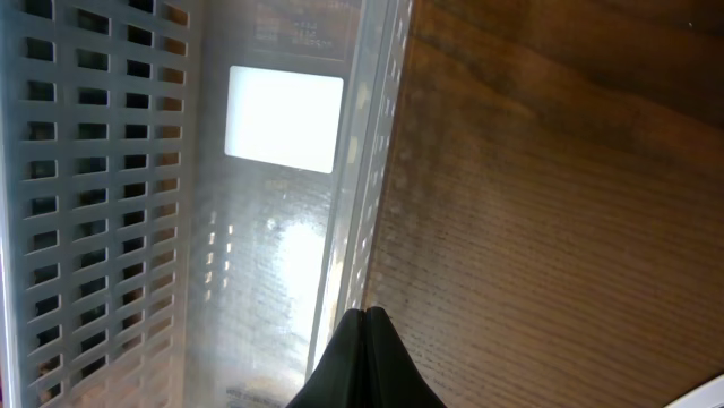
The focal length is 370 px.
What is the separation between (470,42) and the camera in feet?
0.52

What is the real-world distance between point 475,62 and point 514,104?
0.080ft

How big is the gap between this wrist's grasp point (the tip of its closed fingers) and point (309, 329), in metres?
0.12

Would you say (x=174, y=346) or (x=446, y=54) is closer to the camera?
(x=446, y=54)

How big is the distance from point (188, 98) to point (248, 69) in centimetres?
3.8

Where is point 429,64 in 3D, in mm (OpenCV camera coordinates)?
(31, -61, 163)

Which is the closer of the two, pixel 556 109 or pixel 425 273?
pixel 556 109

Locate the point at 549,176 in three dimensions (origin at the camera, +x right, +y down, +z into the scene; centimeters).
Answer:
(8.3, -1.1, 15.8)

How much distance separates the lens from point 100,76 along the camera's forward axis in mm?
158

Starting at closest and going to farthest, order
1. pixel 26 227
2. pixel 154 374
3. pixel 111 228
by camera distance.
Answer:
pixel 26 227 < pixel 111 228 < pixel 154 374

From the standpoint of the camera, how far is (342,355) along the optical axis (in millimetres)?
67

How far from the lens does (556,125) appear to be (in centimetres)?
15.4

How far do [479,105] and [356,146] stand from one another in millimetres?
58

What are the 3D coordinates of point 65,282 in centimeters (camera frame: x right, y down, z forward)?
(-12.9, 3.5, 16.0)

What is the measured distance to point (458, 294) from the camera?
0.18 m

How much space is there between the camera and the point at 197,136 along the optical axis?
0.20 meters

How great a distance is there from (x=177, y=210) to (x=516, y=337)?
18.9 cm

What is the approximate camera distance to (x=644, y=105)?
14.5 cm

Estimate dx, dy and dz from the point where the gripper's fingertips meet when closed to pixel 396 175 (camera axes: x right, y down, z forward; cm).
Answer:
(1.8, -4.8, 8.0)

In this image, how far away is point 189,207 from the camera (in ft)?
0.69

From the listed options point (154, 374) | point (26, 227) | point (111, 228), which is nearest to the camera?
point (26, 227)

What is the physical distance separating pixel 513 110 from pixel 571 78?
25 mm

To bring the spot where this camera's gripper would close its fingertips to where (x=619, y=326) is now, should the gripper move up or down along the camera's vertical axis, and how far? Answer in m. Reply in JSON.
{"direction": "down", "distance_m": 0.020}

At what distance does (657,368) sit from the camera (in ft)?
0.53

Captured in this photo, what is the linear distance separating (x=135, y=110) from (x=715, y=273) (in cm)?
26.4

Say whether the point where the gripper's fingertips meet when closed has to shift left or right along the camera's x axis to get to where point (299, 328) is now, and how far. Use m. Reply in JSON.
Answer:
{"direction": "left", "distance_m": 0.033}
